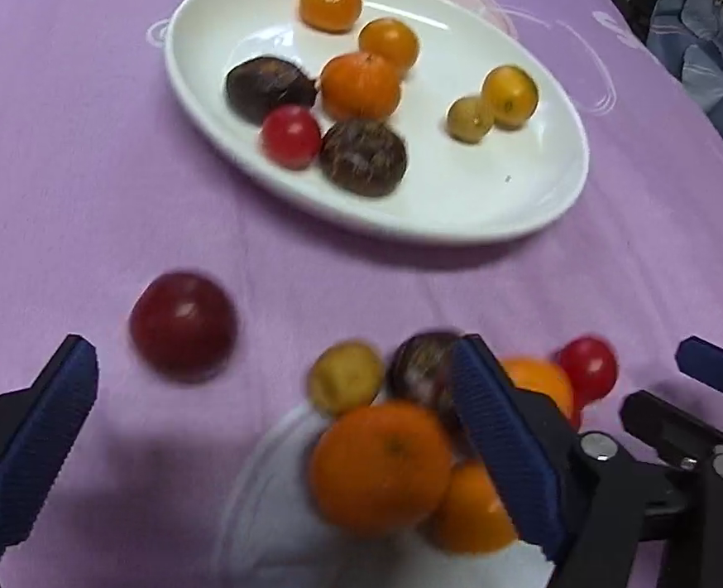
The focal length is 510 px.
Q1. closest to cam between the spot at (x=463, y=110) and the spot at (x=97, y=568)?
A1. the spot at (x=97, y=568)

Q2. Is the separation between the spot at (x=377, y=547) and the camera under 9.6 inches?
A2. yes

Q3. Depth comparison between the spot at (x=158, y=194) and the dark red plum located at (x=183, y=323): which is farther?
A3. the spot at (x=158, y=194)

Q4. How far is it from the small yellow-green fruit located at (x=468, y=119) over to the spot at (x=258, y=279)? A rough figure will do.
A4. 6 inches

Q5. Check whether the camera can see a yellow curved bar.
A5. no

